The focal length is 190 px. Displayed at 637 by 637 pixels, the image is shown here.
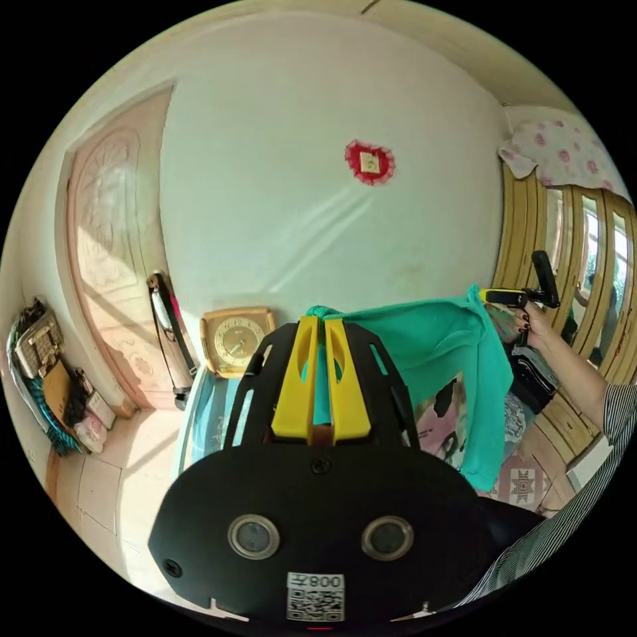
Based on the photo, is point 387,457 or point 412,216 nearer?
point 387,457

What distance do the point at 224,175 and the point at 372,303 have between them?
973mm

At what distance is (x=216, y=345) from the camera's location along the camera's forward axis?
34.00 inches

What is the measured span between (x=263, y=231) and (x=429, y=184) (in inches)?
37.52

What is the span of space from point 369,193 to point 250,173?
557 millimetres

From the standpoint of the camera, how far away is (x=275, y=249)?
803 mm

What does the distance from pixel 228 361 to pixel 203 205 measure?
76.1 centimetres

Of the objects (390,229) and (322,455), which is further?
(390,229)

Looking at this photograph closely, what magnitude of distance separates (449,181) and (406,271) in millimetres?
678

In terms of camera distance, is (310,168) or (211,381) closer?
(310,168)

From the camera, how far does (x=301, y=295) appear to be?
3.047 feet

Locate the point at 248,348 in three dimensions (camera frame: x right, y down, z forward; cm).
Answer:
(-36.5, 15.2, 91.9)

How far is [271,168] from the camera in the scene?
0.64m

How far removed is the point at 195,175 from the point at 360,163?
0.75 metres

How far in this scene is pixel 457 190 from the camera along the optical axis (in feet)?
2.70

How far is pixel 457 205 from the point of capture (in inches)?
34.24

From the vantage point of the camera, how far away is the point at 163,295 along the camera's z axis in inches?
29.49

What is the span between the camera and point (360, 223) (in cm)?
83.4

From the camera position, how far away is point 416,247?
95.0 cm

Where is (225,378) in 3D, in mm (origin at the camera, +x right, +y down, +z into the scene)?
(-499, 315, 897)

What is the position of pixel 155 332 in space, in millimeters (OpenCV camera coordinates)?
(-941, 74, 835)

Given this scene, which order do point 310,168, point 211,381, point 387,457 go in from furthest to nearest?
point 211,381 > point 310,168 > point 387,457

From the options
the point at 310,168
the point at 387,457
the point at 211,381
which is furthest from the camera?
the point at 211,381
